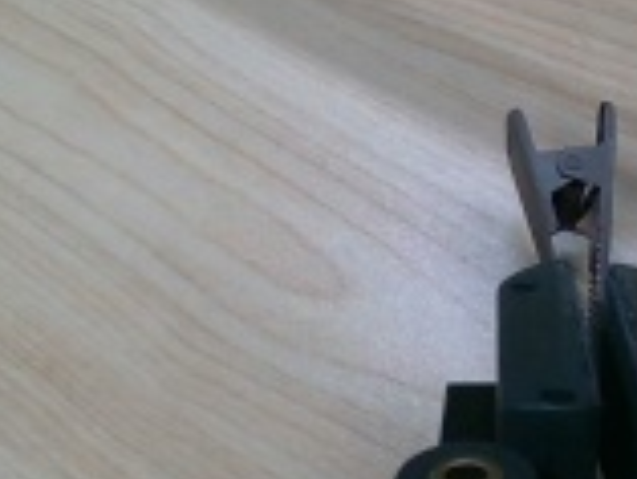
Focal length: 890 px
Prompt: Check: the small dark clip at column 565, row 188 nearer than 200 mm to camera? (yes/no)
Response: Yes.

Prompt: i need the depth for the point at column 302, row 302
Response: 132 mm.

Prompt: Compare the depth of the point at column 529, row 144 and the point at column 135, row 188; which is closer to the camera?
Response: The point at column 529, row 144.

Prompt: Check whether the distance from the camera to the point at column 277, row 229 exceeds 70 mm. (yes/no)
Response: Yes.

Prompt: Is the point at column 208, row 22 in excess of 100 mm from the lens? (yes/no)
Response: Yes.

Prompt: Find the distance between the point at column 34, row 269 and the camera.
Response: 146 mm.

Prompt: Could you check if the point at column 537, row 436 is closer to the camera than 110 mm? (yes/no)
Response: Yes.

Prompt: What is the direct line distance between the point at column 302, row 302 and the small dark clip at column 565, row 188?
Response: 42 mm.

